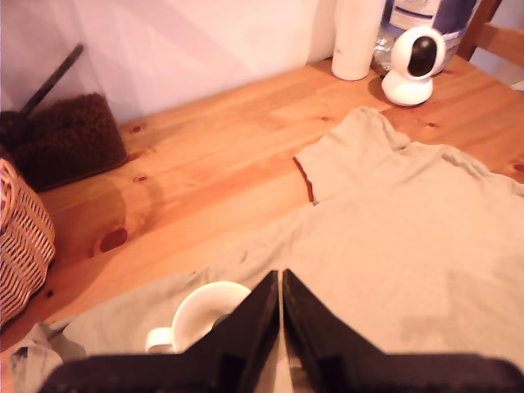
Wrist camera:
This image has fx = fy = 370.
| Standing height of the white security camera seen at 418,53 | 4.4 inches |
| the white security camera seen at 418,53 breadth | 2.8 inches |
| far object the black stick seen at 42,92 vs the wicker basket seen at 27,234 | the black stick |
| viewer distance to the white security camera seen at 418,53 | 22.8 inches |
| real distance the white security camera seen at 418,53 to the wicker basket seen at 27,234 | 23.1 inches |
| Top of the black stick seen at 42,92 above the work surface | 5.4 inches |
